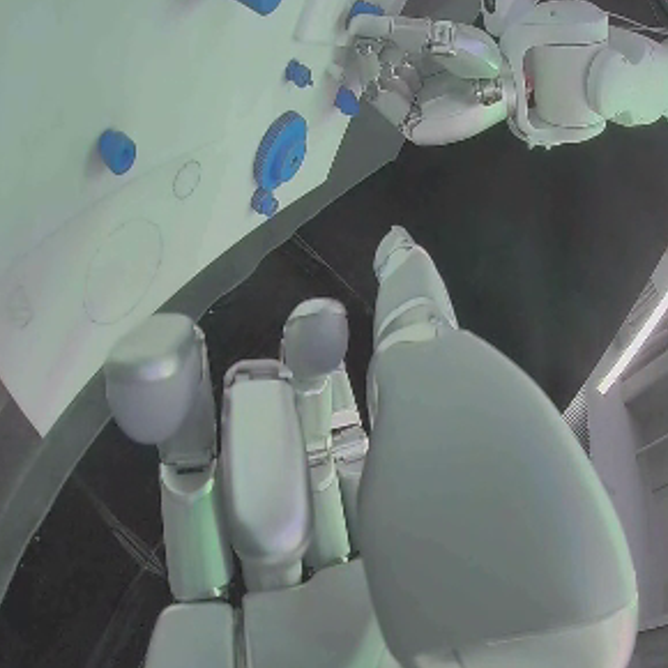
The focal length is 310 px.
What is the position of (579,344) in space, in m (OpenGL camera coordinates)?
(0.980, -0.015, -0.990)

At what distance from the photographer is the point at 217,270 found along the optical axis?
305 millimetres

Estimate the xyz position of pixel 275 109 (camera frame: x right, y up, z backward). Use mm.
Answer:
(-53, 144, -231)

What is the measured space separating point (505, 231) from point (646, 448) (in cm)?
219.1

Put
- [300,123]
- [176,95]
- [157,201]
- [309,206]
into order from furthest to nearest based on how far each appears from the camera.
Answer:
[309,206] → [300,123] → [157,201] → [176,95]

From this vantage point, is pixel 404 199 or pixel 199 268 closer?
pixel 199 268

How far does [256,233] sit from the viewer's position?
0.340m

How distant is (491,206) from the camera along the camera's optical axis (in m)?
0.931

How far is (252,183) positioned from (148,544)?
64.7 cm

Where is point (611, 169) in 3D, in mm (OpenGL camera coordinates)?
(950, 515, -759)

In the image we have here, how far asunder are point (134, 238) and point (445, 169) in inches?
38.64

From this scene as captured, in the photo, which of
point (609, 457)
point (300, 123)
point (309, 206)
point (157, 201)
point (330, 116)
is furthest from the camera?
point (609, 457)

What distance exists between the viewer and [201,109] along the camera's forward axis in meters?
0.160

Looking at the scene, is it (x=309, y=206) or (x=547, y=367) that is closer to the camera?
(x=309, y=206)

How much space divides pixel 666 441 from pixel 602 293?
1.836 metres

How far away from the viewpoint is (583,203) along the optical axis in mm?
833

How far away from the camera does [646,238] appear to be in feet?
2.582

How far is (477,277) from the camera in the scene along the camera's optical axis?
102.2 cm

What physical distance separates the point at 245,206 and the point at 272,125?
0.066 meters

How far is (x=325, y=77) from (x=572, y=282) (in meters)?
1.117

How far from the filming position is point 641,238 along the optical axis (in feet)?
2.605

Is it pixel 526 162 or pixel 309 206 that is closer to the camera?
pixel 309 206

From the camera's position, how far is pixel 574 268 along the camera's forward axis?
91.3 cm
